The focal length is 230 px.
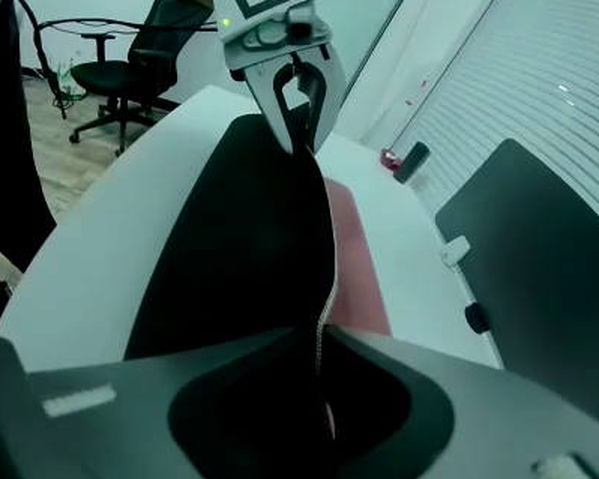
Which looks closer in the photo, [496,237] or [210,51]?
[496,237]

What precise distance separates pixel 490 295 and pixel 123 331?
1.545ft

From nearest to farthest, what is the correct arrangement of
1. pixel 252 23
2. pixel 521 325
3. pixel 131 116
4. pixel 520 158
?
pixel 252 23, pixel 521 325, pixel 520 158, pixel 131 116

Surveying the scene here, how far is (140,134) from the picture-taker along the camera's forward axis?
1350 mm

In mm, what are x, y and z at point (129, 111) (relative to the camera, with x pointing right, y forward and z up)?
(-1193, 1248, 844)

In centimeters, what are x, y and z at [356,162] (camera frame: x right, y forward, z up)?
(13.9, 52.6, 18.8)

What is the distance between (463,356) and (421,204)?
14.92 inches

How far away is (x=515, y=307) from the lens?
0.25 m

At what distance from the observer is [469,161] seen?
412 mm

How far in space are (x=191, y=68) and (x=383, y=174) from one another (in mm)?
1738

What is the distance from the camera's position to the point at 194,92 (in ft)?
4.97

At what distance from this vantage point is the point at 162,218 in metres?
0.23

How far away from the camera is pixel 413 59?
4.283ft

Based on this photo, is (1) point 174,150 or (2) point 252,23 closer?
(2) point 252,23

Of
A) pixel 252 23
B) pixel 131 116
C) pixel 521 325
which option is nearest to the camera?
pixel 252 23

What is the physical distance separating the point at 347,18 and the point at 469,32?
994mm

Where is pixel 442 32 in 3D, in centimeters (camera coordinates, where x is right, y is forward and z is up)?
(104.5, 110.4, 155.2)

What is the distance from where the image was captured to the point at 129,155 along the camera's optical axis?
0.833ft

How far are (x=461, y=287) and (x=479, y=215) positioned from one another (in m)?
0.14

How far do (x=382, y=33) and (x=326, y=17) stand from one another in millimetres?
364

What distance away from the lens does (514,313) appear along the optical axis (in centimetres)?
25.3

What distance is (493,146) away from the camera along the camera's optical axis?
35.3cm

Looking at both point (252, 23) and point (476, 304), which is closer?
point (252, 23)
